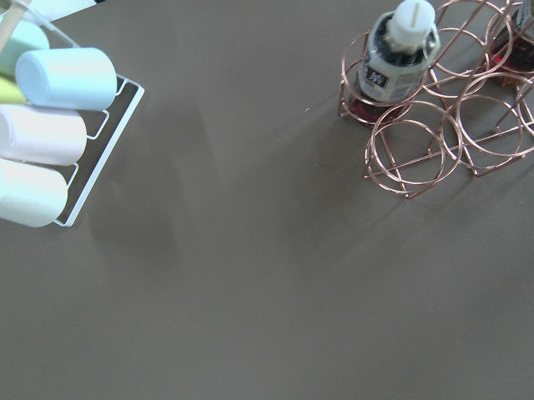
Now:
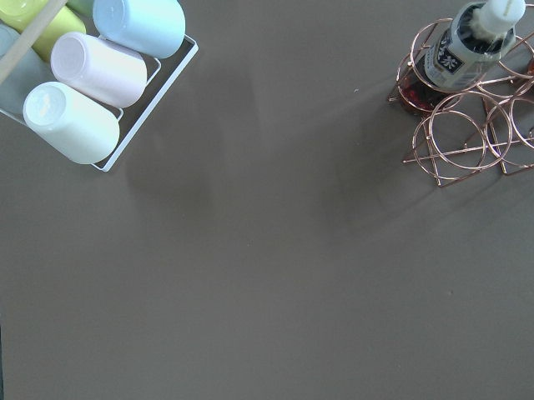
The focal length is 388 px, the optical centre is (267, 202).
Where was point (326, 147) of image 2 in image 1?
[283, 172]
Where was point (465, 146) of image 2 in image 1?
[429, 151]
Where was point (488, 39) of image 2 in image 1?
[406, 51]
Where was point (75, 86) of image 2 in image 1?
[8, 156]
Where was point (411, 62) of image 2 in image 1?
[344, 81]
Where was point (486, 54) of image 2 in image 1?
[408, 66]
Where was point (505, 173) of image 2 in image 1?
[476, 175]
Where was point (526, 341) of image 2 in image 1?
[521, 354]
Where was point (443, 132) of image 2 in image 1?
[405, 140]
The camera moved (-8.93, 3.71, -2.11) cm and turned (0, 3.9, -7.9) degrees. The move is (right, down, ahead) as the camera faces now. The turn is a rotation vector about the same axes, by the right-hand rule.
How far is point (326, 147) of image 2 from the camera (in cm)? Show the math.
Same point in image 1: (283, 172)
Lens distortion: small
Without the rotation = (283, 172) rotated by (0, -3.9, 7.9) degrees = (261, 173)
Disparity in x = 261 - 326 = -65 px
Pixels from centre = 261 - 267 = -6 px
Depth = (focal length × move right - pixels from centre × move ahead) / disparity = (388 × (-8.93) - (-6) × (-2.11)) / (-65) = (-3464.84 - 12.66) / (-65) = -3477.5 / (-65) = 53.5 cm
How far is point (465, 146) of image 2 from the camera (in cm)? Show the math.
Same point in image 1: (429, 151)
Lens distortion: small
Without the rotation = (429, 151) rotated by (0, -3.9, 7.9) degrees = (404, 173)
Disparity in x = 404 - 465 = -61 px
Pixels from centre = 404 - 267 = 137 px
Depth = (focal length × move right - pixels from centre × move ahead) / disparity = (388 × (-8.93) - 137 × (-2.11)) / (-61) = (-3464.84 - (-289.07)) / (-61) = -3175.77 / (-61) = 52.1 cm
